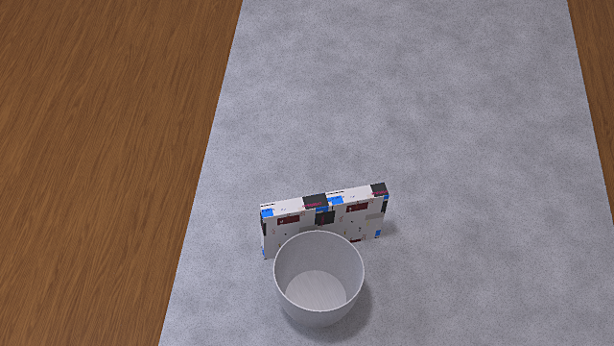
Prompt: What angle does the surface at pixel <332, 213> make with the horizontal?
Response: approx. 90°

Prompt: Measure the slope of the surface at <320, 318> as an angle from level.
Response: approx. 85°

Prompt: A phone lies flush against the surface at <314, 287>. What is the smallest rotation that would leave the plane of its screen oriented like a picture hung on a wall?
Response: approx. 90°

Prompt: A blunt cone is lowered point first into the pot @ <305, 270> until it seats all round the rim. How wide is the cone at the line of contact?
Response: approx. 5.6 inches

